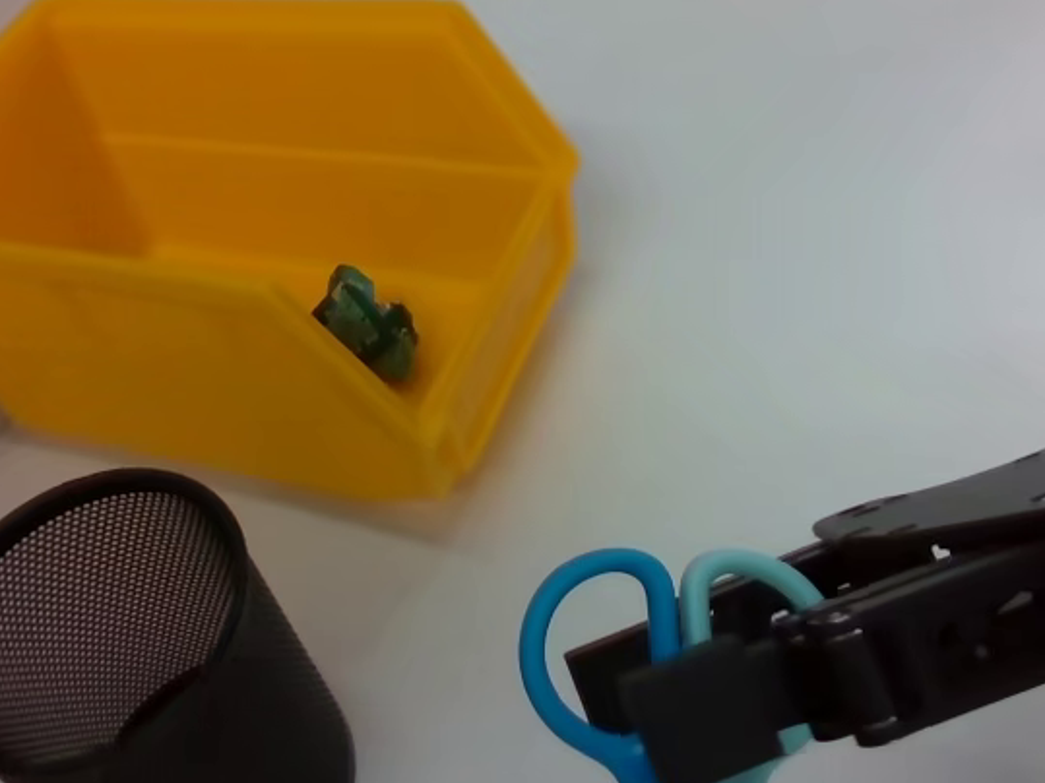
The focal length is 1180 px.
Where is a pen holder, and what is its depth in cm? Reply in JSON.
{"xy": [113, 663], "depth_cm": 33.4}
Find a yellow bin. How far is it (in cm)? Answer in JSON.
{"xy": [121, 210], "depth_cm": 49.5}
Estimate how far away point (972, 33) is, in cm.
49.3
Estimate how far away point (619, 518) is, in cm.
37.9
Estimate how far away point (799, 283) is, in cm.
42.6
